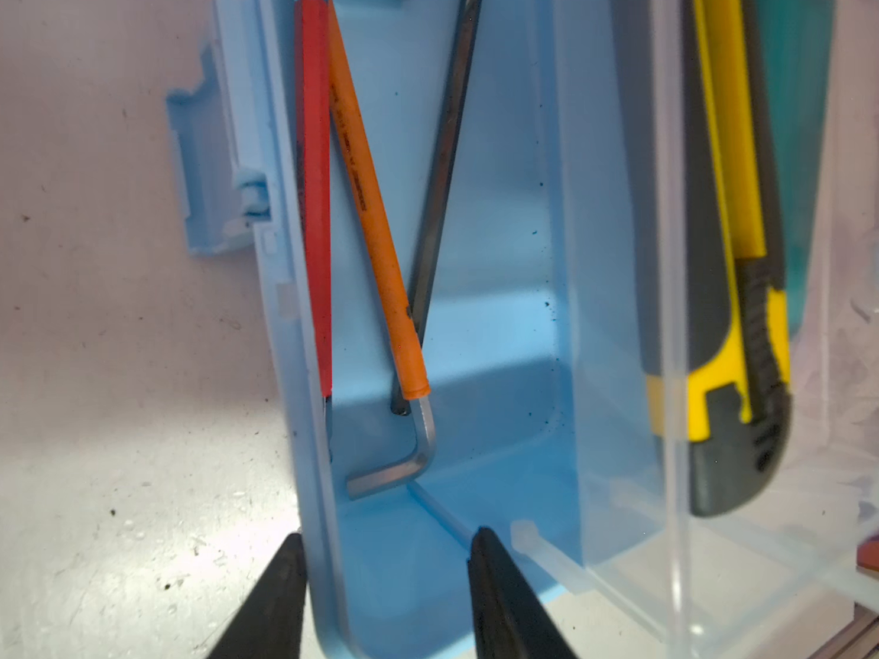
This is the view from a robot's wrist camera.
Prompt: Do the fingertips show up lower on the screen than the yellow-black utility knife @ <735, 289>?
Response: Yes.

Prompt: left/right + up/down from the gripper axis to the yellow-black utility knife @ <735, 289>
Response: It's 7.3 centimetres right and 5.8 centimetres up in the gripper's frame.

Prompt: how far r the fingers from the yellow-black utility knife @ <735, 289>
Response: That's about 9.4 centimetres.

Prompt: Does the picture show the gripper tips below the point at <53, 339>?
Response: Yes.

